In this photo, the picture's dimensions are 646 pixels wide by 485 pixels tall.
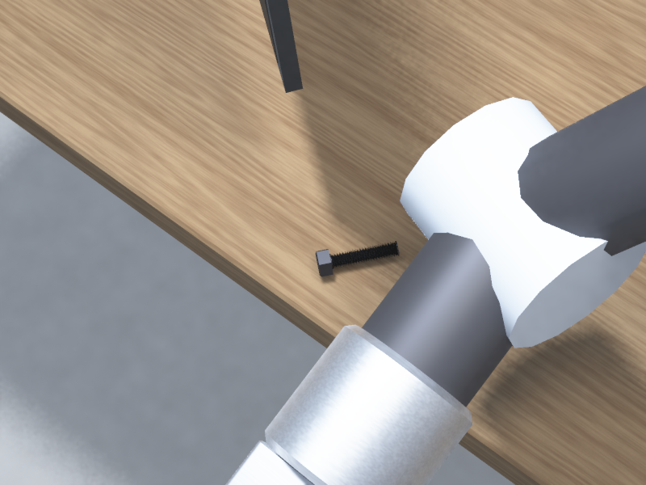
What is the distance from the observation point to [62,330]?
162.8 centimetres

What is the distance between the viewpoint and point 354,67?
2.539 ft

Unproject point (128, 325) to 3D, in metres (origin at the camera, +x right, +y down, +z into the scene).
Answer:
(-0.218, 0.093, 1.624)

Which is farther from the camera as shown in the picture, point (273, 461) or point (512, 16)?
point (512, 16)

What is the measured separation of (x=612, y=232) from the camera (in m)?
0.511

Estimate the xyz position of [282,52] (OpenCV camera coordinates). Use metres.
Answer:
(-0.017, -0.081, 0.621)

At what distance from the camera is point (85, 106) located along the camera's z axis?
0.777m

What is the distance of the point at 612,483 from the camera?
2.173 feet

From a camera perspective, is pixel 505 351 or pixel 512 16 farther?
pixel 512 16

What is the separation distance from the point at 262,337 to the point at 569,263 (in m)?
1.107

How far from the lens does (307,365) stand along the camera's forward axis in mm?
1585

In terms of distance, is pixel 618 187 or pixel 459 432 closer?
pixel 618 187

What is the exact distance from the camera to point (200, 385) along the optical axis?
5.200 feet

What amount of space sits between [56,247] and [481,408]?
3.497 ft

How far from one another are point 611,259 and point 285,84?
0.181 m

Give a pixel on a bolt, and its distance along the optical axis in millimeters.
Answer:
[353, 256], 715 millimeters

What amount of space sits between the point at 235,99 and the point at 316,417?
286 millimetres

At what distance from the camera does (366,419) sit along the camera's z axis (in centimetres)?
51.9
